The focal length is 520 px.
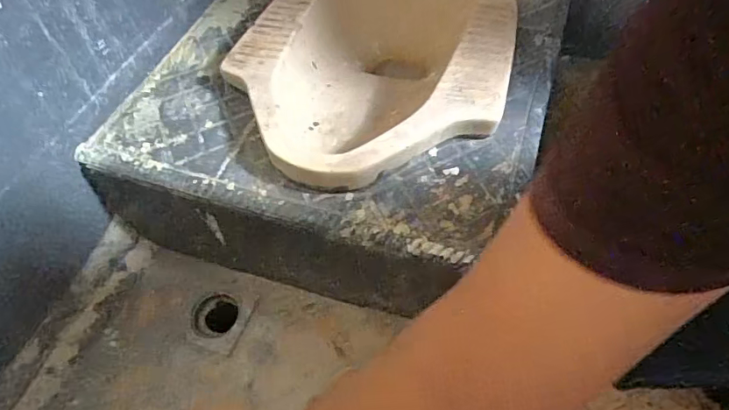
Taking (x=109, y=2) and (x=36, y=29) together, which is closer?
(x=36, y=29)

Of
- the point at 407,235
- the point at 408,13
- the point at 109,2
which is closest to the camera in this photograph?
the point at 407,235

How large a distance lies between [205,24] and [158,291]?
0.438m

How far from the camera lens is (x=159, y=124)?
0.720 metres

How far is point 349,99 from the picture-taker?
2.508ft

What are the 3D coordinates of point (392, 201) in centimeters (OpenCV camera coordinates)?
(3.5, -0.5, 62.4)

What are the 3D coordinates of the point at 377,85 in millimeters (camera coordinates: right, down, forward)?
(20, -188, 803)

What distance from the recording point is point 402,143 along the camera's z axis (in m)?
0.609

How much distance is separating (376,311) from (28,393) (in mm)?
477

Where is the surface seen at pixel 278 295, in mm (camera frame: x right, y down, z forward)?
(-130, 136, 788)

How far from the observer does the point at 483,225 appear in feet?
1.940

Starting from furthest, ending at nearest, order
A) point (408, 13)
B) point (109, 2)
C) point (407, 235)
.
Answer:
1. point (408, 13)
2. point (109, 2)
3. point (407, 235)

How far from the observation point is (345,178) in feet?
1.979

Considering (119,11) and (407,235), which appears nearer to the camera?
(407,235)

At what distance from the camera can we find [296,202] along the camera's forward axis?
63.3 cm

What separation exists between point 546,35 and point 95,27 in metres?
0.640

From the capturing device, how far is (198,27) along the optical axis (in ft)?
2.763

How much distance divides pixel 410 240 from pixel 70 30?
0.506 m

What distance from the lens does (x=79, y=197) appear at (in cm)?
73.5

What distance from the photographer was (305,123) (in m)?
0.714

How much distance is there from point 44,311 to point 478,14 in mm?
731

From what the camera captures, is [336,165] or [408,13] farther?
[408,13]

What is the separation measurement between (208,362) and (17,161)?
35.8 centimetres
